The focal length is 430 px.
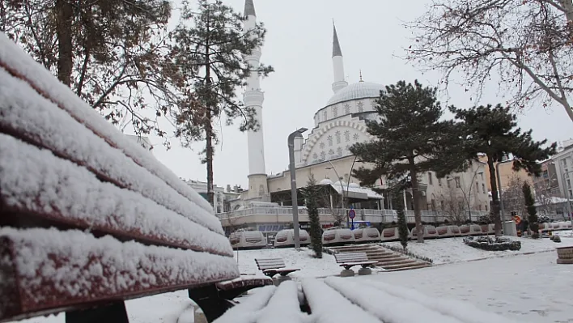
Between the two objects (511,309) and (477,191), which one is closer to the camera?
(511,309)

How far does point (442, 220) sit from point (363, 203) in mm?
8114

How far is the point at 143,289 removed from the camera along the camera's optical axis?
1031 mm

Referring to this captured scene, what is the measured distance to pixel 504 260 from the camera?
17.8 meters

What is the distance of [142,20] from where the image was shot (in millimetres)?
7172

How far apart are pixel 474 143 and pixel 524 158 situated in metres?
5.40

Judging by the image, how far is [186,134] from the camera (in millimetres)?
9875

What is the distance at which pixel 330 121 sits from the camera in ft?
200

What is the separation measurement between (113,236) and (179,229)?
420mm

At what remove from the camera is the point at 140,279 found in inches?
40.1

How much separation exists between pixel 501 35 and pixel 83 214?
921cm

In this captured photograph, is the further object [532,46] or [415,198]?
[415,198]

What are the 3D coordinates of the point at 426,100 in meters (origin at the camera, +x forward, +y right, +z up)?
(24.83, 8.11, 3.51)

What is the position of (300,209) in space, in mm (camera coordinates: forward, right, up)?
(32500, 1071, -3609)

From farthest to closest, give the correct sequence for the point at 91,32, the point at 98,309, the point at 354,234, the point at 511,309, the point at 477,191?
the point at 477,191 > the point at 354,234 > the point at 91,32 > the point at 511,309 > the point at 98,309

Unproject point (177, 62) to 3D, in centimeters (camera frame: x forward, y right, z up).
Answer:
(839, -212, 193)

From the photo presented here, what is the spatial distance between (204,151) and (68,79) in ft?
39.8

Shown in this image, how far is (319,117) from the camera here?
214 feet

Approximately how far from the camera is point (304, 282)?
3807mm

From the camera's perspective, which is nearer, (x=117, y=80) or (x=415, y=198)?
(x=117, y=80)

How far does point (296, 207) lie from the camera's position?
17953mm

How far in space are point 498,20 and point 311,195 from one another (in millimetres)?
11794

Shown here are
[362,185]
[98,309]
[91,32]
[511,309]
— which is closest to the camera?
[98,309]
